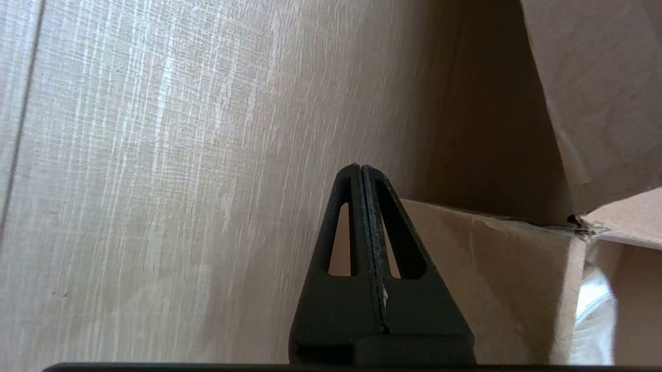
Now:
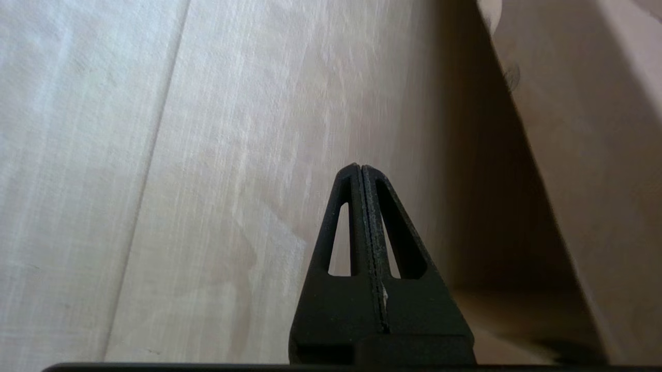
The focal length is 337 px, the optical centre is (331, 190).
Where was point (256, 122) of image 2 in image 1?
[183, 19]
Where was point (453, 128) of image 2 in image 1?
[427, 52]
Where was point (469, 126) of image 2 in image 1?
[445, 52]
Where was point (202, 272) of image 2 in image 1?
[117, 202]
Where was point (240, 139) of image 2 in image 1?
[162, 40]
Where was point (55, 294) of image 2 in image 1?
out of view
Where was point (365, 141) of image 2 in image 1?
[323, 57]
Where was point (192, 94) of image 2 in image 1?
out of view
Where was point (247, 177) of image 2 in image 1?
[173, 90]
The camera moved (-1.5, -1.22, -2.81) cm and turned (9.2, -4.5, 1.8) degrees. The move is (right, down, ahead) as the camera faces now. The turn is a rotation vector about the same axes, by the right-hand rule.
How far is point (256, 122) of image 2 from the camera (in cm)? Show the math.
Same point in image 1: (183, 19)
Lens distortion: small
With the camera's turn undone = (183, 19) rotated by (-9.2, 4.5, -1.8) degrees = (218, 90)
Disparity in x = 218 - 256 = -38 px
Pixels from centre = 218 - 331 = -113 px
Depth = (focal length * move right - pixels from centre * move ahead) / disparity = (337 * (-1.5) - (-113) * (-2.81)) / (-38) = (-505.5 - 317.53) / (-38) = -823.03 / (-38) = 21.7 cm
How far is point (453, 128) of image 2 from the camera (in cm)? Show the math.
Same point in image 1: (427, 52)
Lens distortion: small
With the camera's turn undone = (427, 52) rotated by (-9.2, 4.5, -1.8) degrees = (447, 106)
Disparity in y = 106 - 128 = -22 px
Pixels from centre = 106 - 190 = -84 px
Depth = (focal length * move down - pixels from centre * move ahead) / disparity = (337 * (-1.22) - (-84) * (-2.81)) / (-22) = (-411.14 - 236.04) / (-22) = -647.18 / (-22) = 29.4 cm
